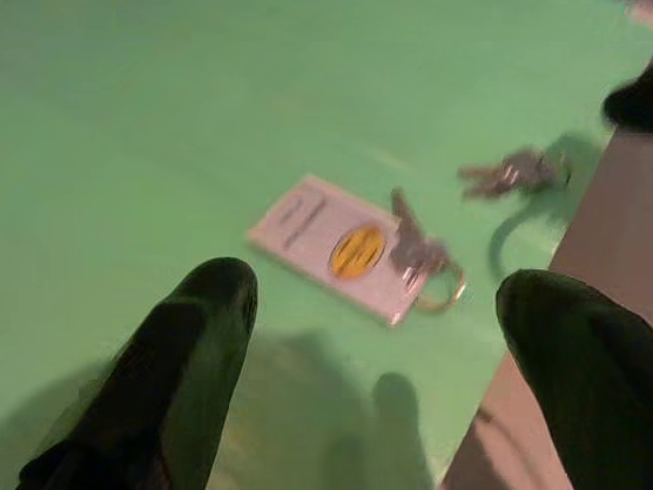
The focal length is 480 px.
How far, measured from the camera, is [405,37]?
0.322m

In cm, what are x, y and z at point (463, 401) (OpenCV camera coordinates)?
(5.4, 6.2, 18.8)

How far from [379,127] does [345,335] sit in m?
0.132

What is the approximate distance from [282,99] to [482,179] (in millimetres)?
121

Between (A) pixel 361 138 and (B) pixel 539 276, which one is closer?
(B) pixel 539 276

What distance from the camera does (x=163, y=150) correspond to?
0.241m

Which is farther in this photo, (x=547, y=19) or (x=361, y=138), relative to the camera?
(x=547, y=19)

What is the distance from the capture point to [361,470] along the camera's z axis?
0.548ft

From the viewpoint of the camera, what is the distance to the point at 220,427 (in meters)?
0.086

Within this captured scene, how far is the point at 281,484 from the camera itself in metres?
0.161

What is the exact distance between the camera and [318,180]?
9.66 inches

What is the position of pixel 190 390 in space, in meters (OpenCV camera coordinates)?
(-0.019, 0.020, 0.068)

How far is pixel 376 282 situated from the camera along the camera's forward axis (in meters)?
0.212

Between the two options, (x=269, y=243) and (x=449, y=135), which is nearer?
(x=269, y=243)

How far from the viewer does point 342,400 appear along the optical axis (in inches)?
7.11

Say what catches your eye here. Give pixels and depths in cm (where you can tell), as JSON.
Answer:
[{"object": "ring", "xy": [424, 260]}, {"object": "yellow oval label", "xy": [357, 253], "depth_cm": 22.1}]

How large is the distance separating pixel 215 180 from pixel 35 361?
0.348 ft

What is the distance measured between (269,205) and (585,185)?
0.174 m
